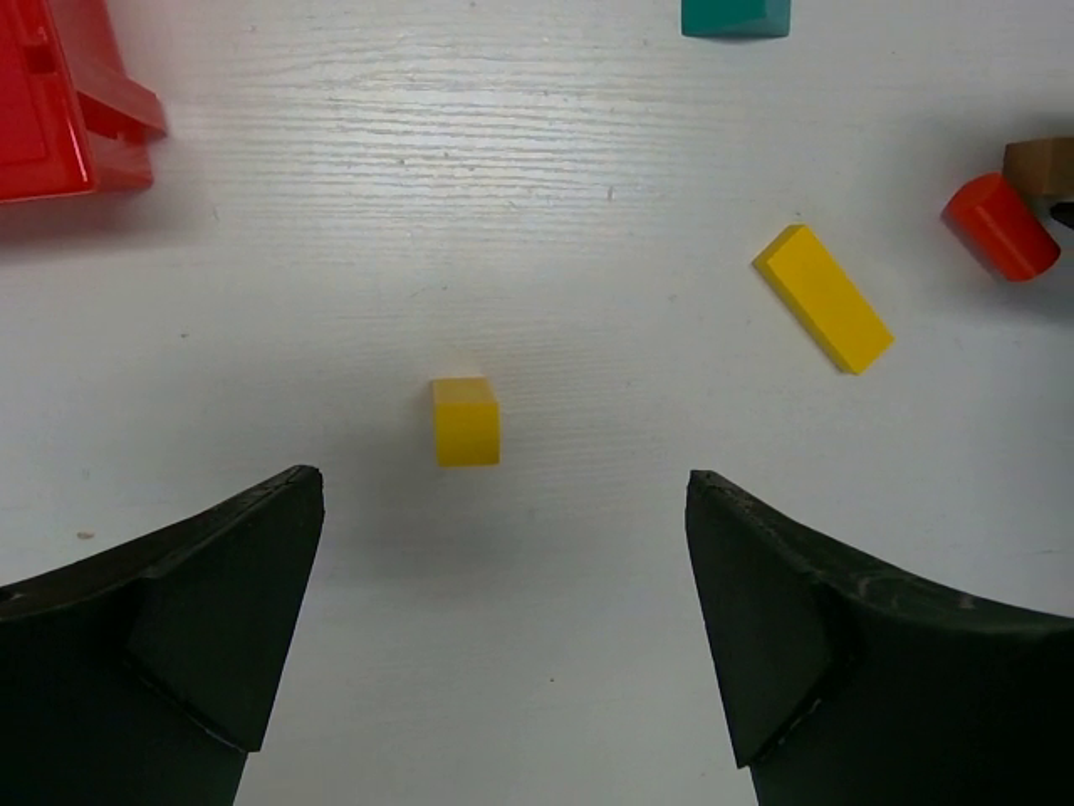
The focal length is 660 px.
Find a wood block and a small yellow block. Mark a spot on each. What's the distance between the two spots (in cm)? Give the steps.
Wood block: pixel (1037, 167), depth ≈ 29.7 cm
Small yellow block: pixel (796, 264), depth ≈ 29.7 cm
Gap in the image plane ≈ 12.0 cm
Depth gap = 29.7 − 29.7 = 0.0 cm
Straight-line distance = √(gap in the image plane² + depth gap²) = √(12.0² + 0.0²) = 12.0 cm
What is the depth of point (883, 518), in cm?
34.9
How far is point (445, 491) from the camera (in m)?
0.310
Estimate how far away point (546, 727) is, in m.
0.348
